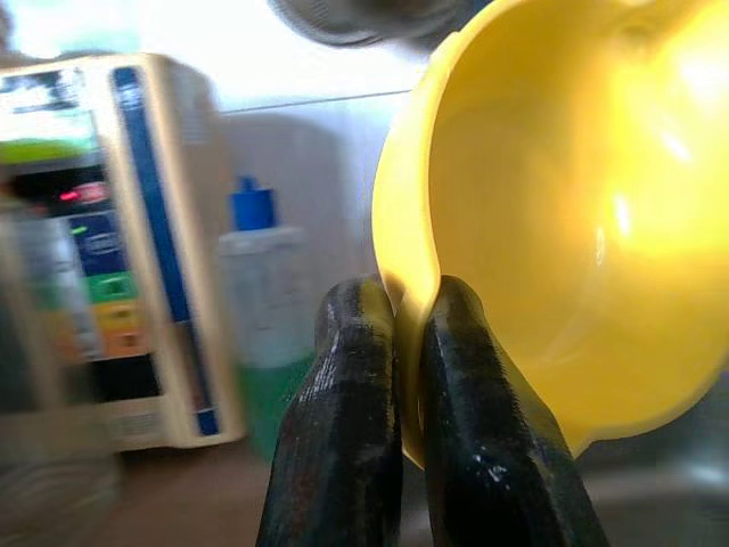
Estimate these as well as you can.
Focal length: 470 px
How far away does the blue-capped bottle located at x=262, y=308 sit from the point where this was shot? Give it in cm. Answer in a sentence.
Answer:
The distance from the camera to the blue-capped bottle located at x=262, y=308 comes out to 29.9 centimetres.
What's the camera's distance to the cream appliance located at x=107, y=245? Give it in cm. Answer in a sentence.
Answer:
The distance between the lens and the cream appliance located at x=107, y=245 is 29.2 centimetres.
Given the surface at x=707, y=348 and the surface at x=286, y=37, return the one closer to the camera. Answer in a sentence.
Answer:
In the comparison between the surface at x=707, y=348 and the surface at x=286, y=37, the closer to the camera is the surface at x=707, y=348.
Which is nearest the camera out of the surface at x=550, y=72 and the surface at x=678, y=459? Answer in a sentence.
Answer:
From the camera's viewpoint, the closer of the surface at x=550, y=72 and the surface at x=678, y=459 is the surface at x=550, y=72.
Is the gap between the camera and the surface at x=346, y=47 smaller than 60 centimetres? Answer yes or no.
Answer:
Yes
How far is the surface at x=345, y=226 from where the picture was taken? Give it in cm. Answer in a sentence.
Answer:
Measured from the camera, the surface at x=345, y=226 is 47.5 centimetres away.
